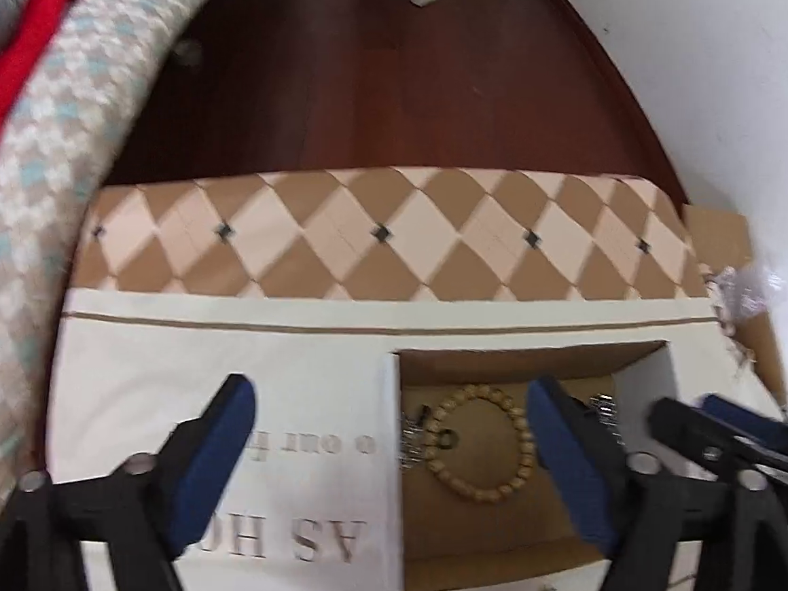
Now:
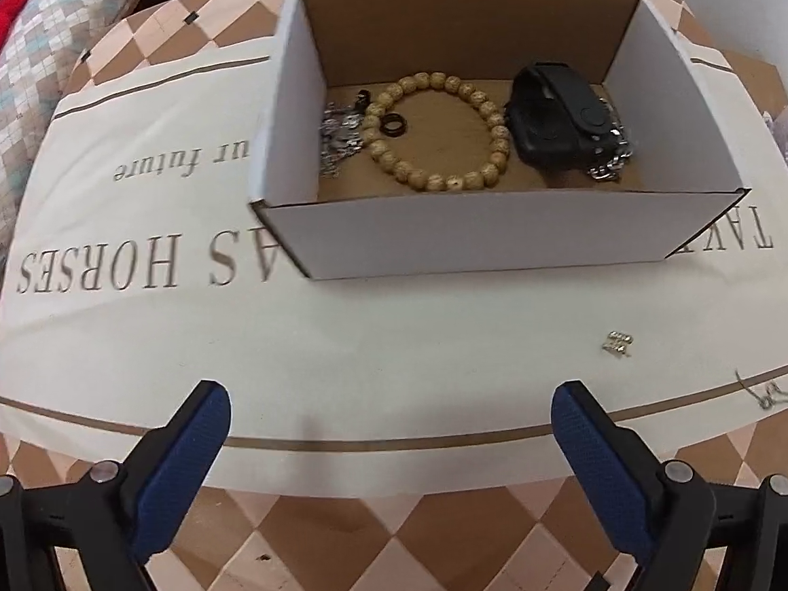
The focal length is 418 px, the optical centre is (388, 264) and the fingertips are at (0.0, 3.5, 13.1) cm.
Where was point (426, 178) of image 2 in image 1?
[474, 493]
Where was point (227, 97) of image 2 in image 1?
[284, 372]
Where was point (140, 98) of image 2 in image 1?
[182, 340]
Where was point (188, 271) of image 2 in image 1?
[274, 547]
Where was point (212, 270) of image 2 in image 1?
[296, 549]
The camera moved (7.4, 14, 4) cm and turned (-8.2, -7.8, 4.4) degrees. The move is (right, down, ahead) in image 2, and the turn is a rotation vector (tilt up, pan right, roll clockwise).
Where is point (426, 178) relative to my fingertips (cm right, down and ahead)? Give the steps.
In image 1: (474, 493)
Lens distortion: too large to triangulate
Estimated depth ~ 19.1 cm
Right of the camera = (x - centre x) * depth / focal length = (426 - 388) * 19.1 / 418 = 1.7 cm
Down from the camera = (y - centre y) * depth / focal length = (178 - 264) * 19.1 / 418 = -3.9 cm
From the fingertips = (right, down, depth) - fingertips = (1.7, -3.9, 19.1) - (0.0, 3.5, 13.1) = (1.7, -7.4, 6.0) cm
Would the fingertips close on that exact spot? no
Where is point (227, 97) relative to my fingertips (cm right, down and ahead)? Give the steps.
In image 1: (284, 372)
Lens distortion: too large to triangulate
Estimated depth ~ 23.1 cm
Right of the camera ~ -10.0 cm
Down from the camera ~ -10.4 cm
From the fingertips = (right, down, depth) - fingertips = (-10.0, -10.4, 23.1) - (0.0, 3.5, 13.1) = (-10.0, -13.9, 10.0) cm
Would the fingertips close on that exact spot? no
